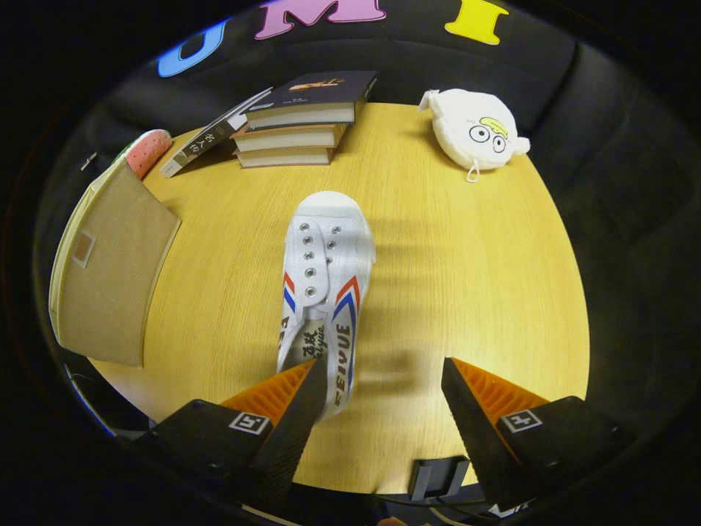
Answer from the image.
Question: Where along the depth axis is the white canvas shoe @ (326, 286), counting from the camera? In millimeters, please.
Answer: 204 mm

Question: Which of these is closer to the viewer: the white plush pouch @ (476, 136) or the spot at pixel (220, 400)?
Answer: The spot at pixel (220, 400)

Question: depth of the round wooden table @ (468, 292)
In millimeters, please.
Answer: 242 mm

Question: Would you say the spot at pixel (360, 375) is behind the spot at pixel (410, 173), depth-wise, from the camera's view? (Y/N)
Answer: N

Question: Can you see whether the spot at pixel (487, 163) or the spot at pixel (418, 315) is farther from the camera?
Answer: The spot at pixel (487, 163)

